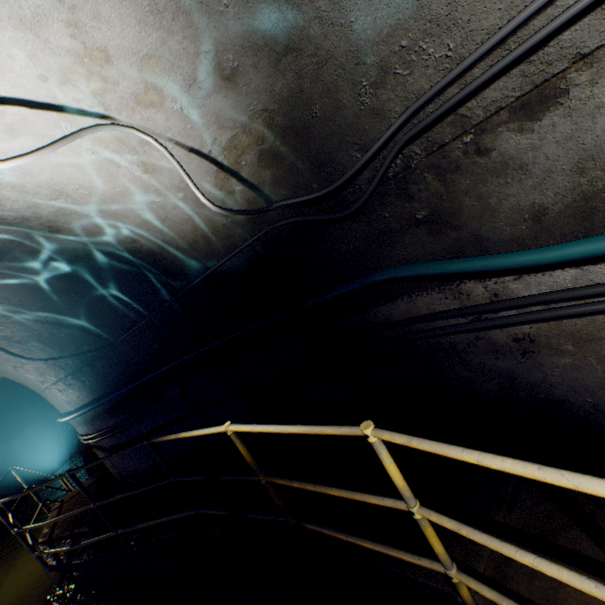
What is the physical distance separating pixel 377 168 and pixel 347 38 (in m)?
0.74

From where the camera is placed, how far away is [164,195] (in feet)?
8.93

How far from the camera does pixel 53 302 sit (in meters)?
3.90

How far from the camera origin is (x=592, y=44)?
1235 mm

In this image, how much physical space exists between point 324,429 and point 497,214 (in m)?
1.64

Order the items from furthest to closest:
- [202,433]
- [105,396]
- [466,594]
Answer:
[105,396] → [202,433] → [466,594]

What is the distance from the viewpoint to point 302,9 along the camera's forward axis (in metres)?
1.48

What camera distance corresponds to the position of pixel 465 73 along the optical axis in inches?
58.8

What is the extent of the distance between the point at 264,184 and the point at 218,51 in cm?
91

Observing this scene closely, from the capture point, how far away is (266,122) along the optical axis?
6.65 feet

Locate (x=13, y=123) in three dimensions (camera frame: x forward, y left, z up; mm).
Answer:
(1940, 1853, 1149)

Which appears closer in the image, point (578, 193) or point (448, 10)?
point (448, 10)

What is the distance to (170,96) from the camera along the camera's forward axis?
192 cm

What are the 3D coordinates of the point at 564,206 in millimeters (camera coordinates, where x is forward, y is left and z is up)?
(1618, -1403, 513)

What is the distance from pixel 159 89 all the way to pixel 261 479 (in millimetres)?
2857

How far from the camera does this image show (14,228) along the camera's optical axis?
2.88 meters

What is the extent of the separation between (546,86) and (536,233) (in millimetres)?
746

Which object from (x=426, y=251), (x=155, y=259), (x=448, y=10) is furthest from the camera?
(x=155, y=259)

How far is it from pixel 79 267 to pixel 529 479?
15.4 feet

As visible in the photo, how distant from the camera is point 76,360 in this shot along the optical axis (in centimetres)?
461

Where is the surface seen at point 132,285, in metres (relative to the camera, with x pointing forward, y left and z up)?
(3.84, 2.15, 0.21)

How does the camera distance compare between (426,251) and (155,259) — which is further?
(155,259)

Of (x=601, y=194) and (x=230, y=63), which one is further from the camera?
(x=230, y=63)
